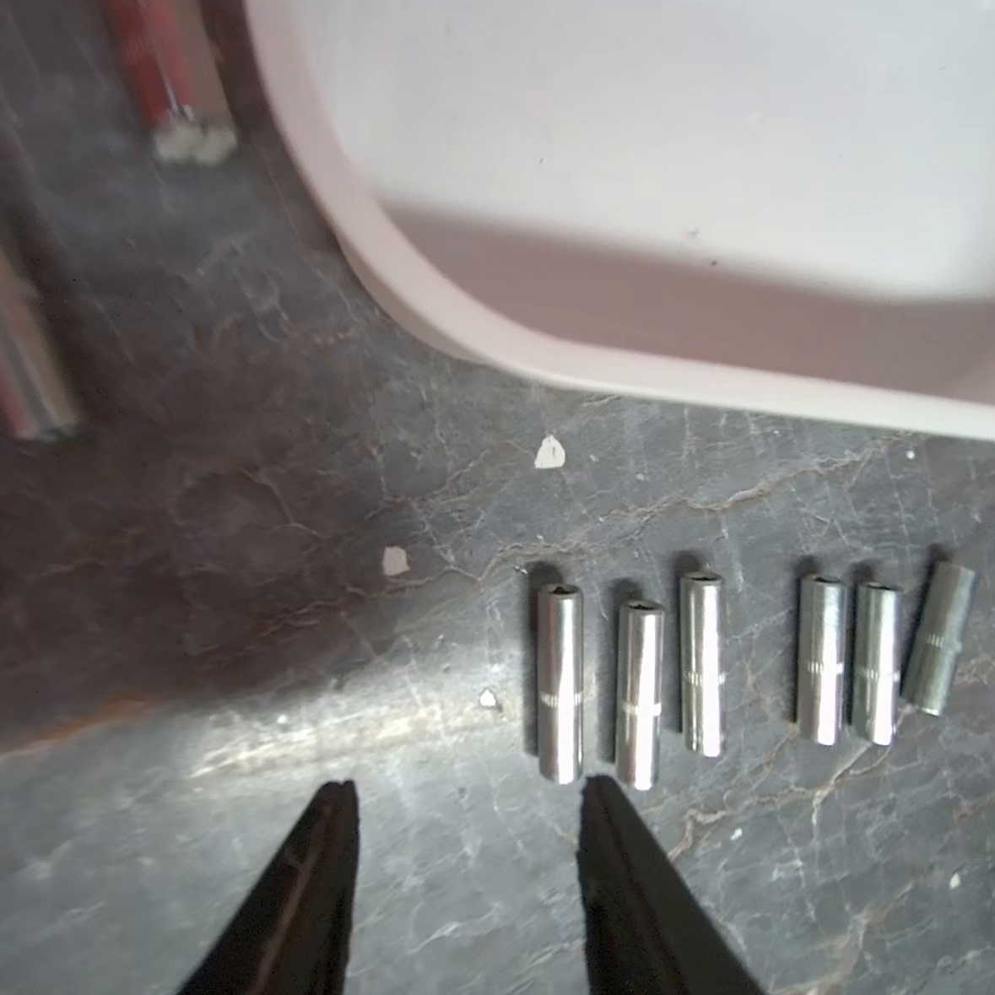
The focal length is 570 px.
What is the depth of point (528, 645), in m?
0.154
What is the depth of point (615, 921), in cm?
7.6
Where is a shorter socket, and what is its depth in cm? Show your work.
Location: (638, 613)
Endpoints: (634, 788), (642, 600)
Size in the image = sqrt((642 - 634)**2 + (788 - 600)**2) = 188 px
Physical size ~ 5.2 cm
Depth = focal length * physical size / size in the image = 570 * 5.2 / 188 = 15.8 cm
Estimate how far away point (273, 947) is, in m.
0.062
